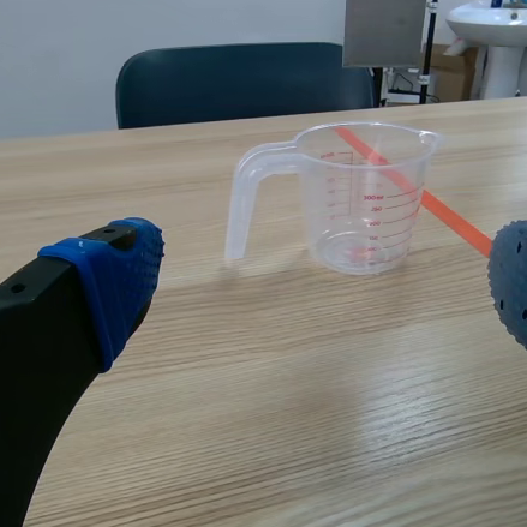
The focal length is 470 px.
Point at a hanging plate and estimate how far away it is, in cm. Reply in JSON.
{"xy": [387, 5], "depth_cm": 28.0}
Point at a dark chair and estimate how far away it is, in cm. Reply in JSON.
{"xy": [240, 81], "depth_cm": 79.7}
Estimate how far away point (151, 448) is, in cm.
22.0
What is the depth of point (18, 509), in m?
0.078
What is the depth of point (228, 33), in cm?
125.1
